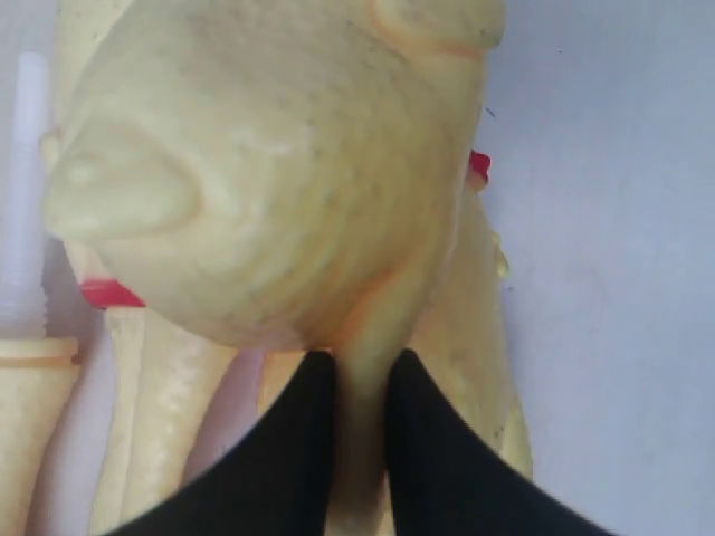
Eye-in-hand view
1. Does the spot at [62, 175] lie farther from the camera than the spot at [665, 461]?
no
2. Which one is closer to the lens, the spot at [625, 171] or the spot at [68, 365], in this image?
The spot at [68, 365], by the look of it.
3. What's the distance to the spot at [514, 353] from the camera position?
Close to 228 millimeters.
